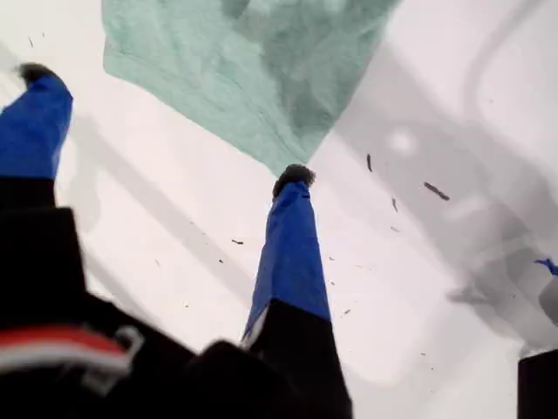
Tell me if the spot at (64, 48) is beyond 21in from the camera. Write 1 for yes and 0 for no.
0
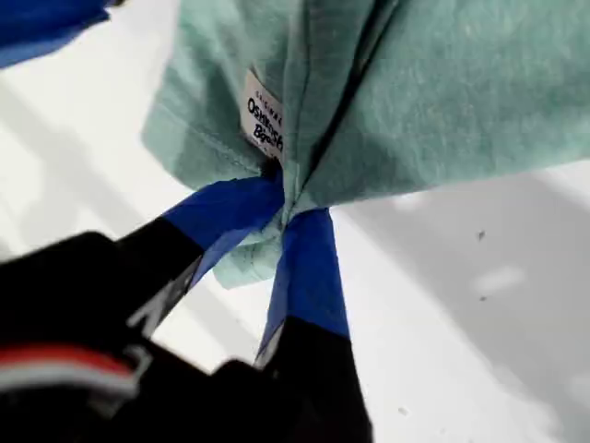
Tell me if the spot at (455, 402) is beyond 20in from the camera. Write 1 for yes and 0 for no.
0
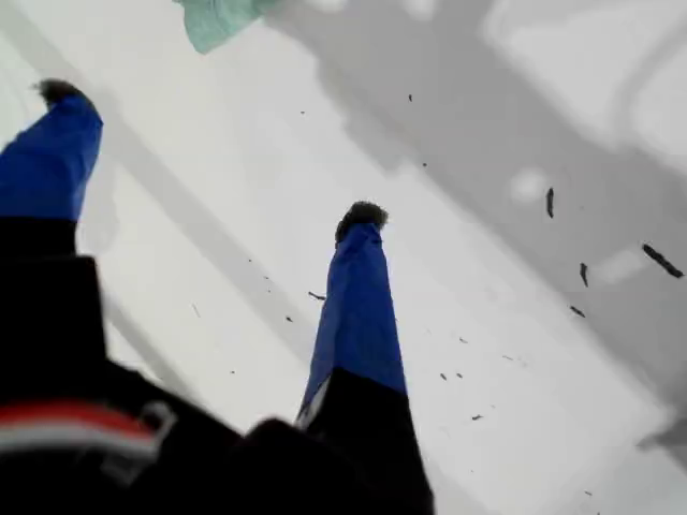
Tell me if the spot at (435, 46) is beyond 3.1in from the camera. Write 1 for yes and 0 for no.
1
